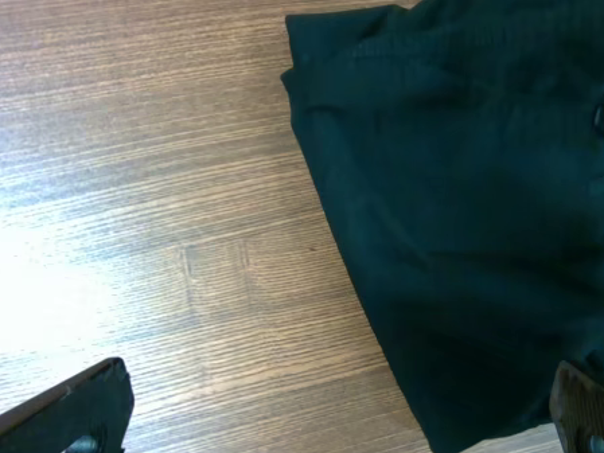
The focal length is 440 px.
(1) What depth would a depth sensor at the camera report for the surface at (593, 38) (metres)?
Solution: About 0.300 meters
(2) What depth would a depth sensor at the camera report for the surface at (440, 102) (metres)?
Solution: About 0.294 meters
(3) What depth would a depth sensor at the camera report for the surface at (386, 316) (metres)?
Solution: About 0.282 meters
(4) What depth would a depth sensor at the camera report for the surface at (104, 331) (metres)?
Solution: About 0.276 meters
(5) What depth would a depth sensor at the camera report for the surface at (533, 249) (metres)?
Solution: About 0.289 meters
(6) What depth would a depth sensor at the camera report for the surface at (226, 346) (metres)?
Solution: About 0.280 meters
(7) Compute the norm of the vector from the surface at (440, 102) to the surface at (533, 249). Answer in metres.
Solution: About 0.121 meters
(8) Has the surface at (464, 20) got more than 0.68 meters of space between it and the camera?
Solution: No
